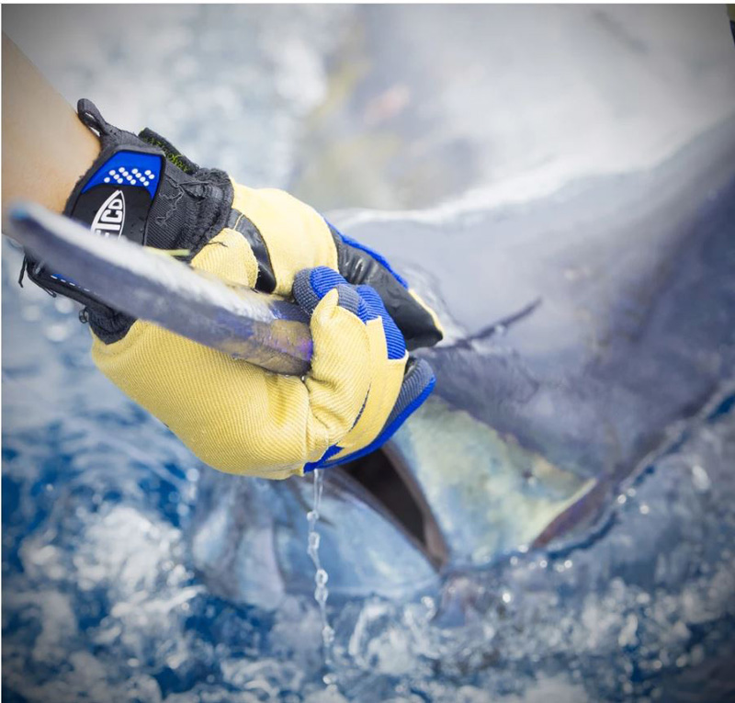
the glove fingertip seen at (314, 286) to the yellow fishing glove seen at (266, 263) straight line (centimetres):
3
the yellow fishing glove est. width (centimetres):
12
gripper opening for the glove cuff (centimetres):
8
